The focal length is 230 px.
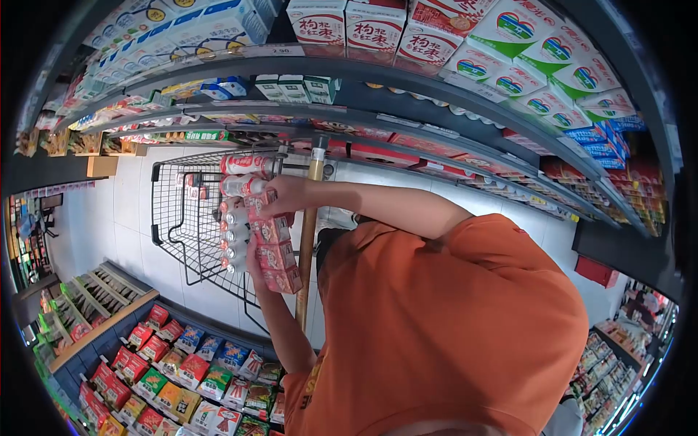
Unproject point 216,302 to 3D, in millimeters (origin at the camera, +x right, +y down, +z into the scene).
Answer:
(-1023, 622, 1484)

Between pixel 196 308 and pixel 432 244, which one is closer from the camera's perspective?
pixel 432 244

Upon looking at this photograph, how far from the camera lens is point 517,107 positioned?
24.7 cm

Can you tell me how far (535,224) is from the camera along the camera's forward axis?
144.7 centimetres

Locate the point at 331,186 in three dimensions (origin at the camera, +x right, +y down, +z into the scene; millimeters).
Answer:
(-23, -56, 341)

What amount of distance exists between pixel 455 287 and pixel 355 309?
15.3cm

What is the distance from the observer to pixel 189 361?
1119 millimetres

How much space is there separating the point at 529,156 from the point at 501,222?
20.42 inches

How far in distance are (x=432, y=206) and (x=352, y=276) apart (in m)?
0.183

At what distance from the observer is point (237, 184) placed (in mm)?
533

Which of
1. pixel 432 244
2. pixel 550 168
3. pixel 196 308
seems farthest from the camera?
pixel 196 308

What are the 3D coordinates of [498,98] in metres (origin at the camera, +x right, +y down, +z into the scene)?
(0.234, -0.192, 0.246)

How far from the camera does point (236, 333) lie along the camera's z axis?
153.4 centimetres

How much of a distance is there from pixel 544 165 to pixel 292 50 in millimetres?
838

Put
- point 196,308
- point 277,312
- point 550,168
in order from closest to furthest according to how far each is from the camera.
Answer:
point 277,312 → point 550,168 → point 196,308

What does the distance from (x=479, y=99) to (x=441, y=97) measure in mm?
82

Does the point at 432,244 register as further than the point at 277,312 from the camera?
No

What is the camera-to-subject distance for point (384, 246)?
400mm

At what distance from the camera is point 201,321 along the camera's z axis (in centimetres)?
153.3

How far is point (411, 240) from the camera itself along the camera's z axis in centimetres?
40.6

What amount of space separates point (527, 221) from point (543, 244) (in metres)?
0.406

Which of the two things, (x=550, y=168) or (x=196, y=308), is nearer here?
(x=550, y=168)

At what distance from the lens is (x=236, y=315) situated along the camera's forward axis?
4.942 ft
